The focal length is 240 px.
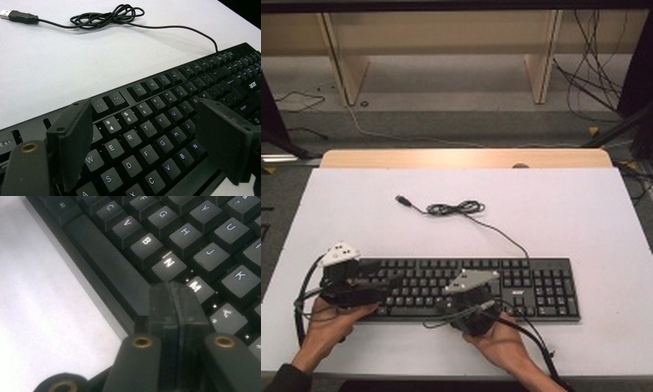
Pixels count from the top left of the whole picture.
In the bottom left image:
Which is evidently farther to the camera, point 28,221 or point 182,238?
point 28,221

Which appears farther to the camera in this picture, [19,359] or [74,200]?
[74,200]

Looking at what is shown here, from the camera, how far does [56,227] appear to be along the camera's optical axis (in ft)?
0.52

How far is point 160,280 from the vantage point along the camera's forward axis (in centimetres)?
11.8

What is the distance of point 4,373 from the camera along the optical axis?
0.440 ft

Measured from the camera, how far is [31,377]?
0.425ft

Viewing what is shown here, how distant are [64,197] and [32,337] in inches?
3.68

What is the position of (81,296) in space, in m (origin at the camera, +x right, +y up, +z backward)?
(-0.029, -0.001, -0.148)

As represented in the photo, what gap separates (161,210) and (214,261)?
46mm

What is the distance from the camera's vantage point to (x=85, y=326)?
13.7 cm

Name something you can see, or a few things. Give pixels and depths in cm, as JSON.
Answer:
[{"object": "keyboard", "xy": [224, 224], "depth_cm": 12.3}]

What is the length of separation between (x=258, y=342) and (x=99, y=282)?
0.268 feet

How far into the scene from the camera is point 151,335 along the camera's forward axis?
0.07m

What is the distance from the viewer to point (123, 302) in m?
0.12

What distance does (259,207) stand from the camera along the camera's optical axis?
12.5cm

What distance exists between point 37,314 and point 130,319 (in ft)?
0.21

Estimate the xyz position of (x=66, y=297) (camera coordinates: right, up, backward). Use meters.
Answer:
(-0.038, -0.002, -0.149)

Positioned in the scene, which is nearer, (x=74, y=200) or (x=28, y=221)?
(x=74, y=200)
